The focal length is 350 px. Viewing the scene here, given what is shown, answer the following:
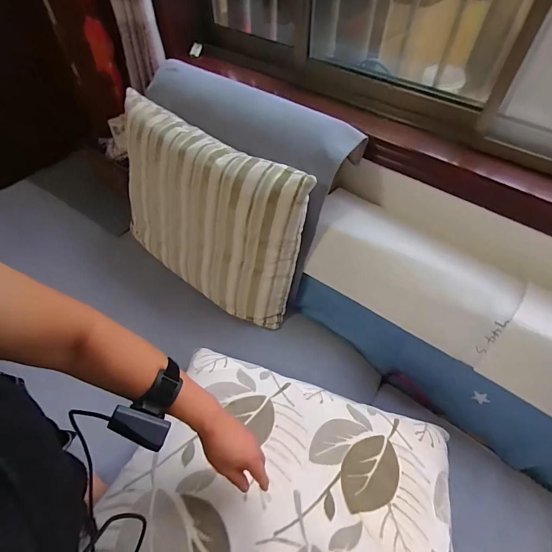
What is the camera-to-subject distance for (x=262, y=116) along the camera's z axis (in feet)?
3.07

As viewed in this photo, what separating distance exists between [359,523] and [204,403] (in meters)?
0.35

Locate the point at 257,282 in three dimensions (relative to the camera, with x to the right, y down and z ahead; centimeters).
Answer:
(-5.0, 1.7, 94.2)

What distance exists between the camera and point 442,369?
830 millimetres

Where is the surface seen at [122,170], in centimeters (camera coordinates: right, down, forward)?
(-53.2, -36.7, 119.7)

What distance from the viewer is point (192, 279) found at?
107.5 centimetres

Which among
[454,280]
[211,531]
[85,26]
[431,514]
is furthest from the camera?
[85,26]

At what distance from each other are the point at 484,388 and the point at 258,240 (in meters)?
0.63

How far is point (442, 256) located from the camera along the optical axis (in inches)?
31.51

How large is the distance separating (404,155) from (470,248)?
10.53 inches

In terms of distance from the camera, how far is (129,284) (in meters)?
1.08

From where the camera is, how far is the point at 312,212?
2.838 feet

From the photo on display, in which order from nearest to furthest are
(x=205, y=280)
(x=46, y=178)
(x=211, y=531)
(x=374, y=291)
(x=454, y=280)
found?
(x=211, y=531) < (x=454, y=280) < (x=374, y=291) < (x=205, y=280) < (x=46, y=178)

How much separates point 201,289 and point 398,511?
2.436 feet

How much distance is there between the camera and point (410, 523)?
0.60 m

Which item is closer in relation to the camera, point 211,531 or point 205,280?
point 211,531

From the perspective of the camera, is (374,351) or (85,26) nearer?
(374,351)

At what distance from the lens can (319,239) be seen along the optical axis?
2.989ft

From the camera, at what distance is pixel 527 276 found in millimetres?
759

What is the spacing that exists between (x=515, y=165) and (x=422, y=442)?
0.64m

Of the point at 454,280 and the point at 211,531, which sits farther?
the point at 454,280

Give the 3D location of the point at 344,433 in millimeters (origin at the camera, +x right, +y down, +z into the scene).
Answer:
(137, 316, 693)

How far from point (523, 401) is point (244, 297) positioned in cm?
70.2
